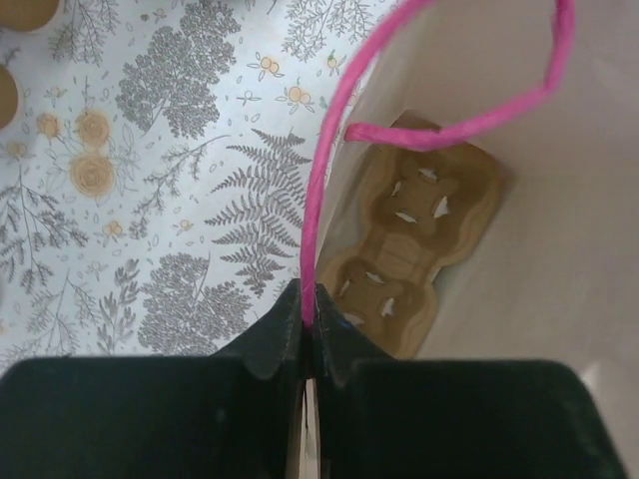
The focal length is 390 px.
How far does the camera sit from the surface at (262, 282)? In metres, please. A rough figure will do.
approximately 0.38 m
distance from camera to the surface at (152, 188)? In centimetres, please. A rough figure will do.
approximately 36 cm
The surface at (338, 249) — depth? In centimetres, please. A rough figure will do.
approximately 37 cm
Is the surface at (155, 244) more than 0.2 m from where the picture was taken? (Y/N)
Y
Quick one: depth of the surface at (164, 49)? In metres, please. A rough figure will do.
approximately 0.34 m
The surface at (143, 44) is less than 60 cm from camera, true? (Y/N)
Y
